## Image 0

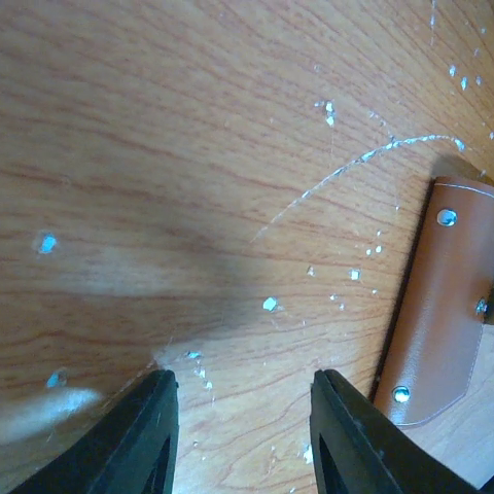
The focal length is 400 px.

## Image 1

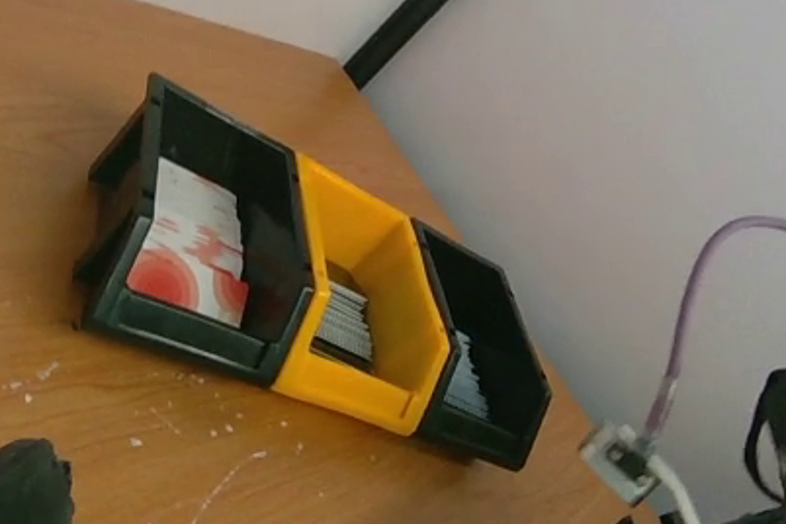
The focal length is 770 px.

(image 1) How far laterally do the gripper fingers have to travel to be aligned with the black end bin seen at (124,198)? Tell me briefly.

Roughly 6.7 in left for the black end bin seen at (124,198).

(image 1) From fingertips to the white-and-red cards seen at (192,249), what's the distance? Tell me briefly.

Around 16.7 in, I'd say.

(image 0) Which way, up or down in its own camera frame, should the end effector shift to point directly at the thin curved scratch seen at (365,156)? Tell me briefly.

Go up to aim at the thin curved scratch seen at (365,156).

